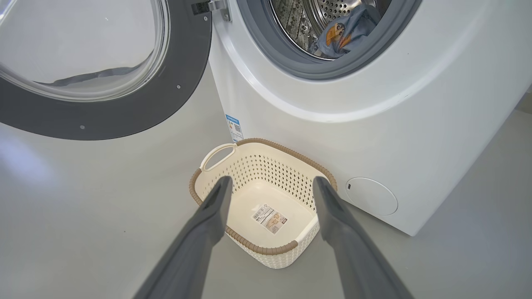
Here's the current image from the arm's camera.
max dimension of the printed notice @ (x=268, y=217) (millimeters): 70
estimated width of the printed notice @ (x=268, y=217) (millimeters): 47
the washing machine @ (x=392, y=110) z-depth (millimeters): 287
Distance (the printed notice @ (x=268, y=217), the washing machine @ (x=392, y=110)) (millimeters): 340
